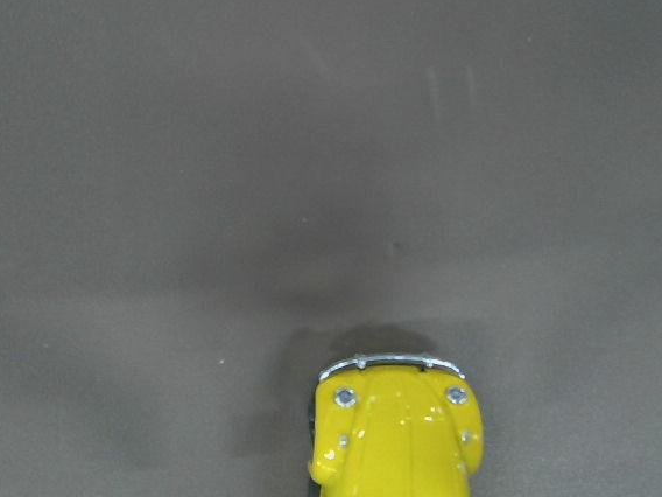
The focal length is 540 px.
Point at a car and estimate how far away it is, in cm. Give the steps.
Location: (395, 424)
Edges: (310, 425), (481, 425)
Size in the image = 481 − 310 = 171 px
Real size ≈ 4.7 cm
Distance from the camera = focal length × real size ÷ size in the image = 540 × 4.7 ÷ 171 = 14.8 cm
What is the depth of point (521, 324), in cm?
17.3
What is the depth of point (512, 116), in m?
0.167
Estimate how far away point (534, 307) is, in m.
0.173
